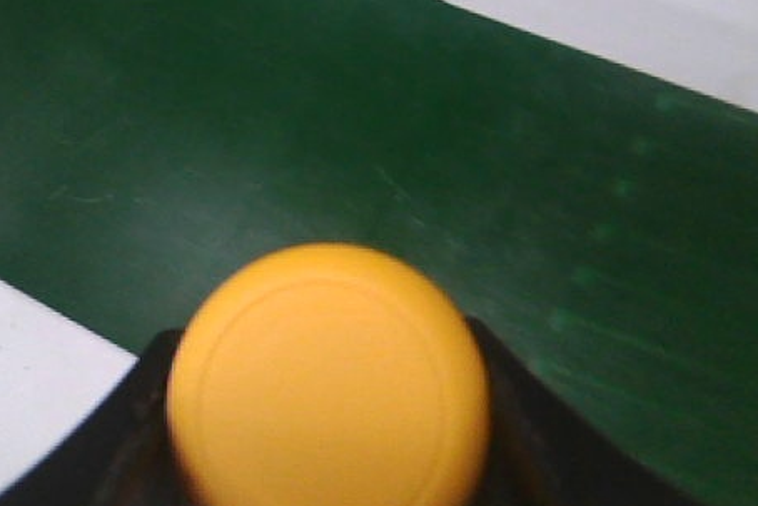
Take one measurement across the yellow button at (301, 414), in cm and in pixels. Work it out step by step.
Actual size ≈ 3.5 cm
Opposite edges: (169, 414), (488, 414)
Size in pixels = 488 - 169 = 319 px
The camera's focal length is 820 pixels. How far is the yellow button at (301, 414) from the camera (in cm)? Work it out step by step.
Distance from the camera = focal length · actual size / size in pixels = 820 · 3.5 / 319 = 9.0 cm
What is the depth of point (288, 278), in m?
0.093
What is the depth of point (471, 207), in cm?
24.5
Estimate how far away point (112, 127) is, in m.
0.278
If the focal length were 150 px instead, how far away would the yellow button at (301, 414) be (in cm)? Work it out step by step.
Distance from the camera = focal length · actual size / size in pixels = 150 · 3.5 / 319 = 1.6 cm
